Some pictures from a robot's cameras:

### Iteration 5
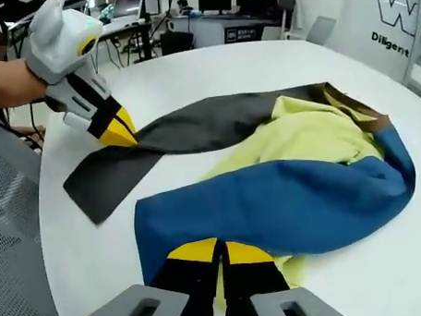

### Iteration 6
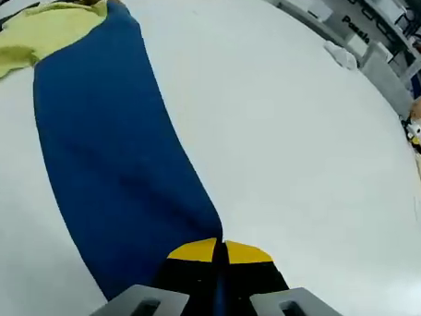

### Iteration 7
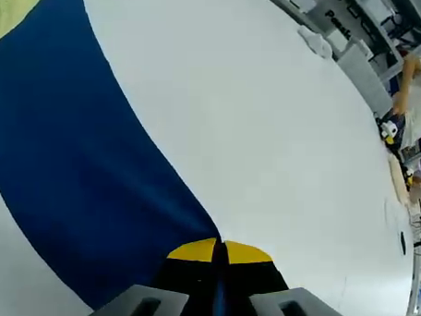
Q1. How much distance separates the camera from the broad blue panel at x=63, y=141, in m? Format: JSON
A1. {"value_m": 0.097}

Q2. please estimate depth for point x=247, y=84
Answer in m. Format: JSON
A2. {"value_m": 0.211}

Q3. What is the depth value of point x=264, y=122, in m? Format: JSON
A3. {"value_m": 0.197}

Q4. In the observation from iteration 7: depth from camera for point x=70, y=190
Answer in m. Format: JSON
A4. {"value_m": 0.092}

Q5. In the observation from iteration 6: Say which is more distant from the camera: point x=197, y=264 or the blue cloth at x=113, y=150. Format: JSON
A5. {"value": "blue cloth at x=113, y=150"}

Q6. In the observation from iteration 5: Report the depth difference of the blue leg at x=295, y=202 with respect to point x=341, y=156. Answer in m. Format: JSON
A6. {"value_m": -0.037}

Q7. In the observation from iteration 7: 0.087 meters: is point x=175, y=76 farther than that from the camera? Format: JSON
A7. {"value": true}

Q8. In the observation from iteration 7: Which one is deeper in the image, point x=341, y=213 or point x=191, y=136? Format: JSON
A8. {"value": "point x=341, y=213"}

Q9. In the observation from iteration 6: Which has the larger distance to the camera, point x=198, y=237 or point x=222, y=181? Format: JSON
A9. {"value": "point x=222, y=181"}

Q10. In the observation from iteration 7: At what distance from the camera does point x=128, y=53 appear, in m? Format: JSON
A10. {"value_m": 0.148}

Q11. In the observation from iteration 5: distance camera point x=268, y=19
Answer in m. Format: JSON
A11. {"value_m": 1.943}

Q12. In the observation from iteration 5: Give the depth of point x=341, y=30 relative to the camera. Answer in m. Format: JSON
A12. {"value_m": 1.667}

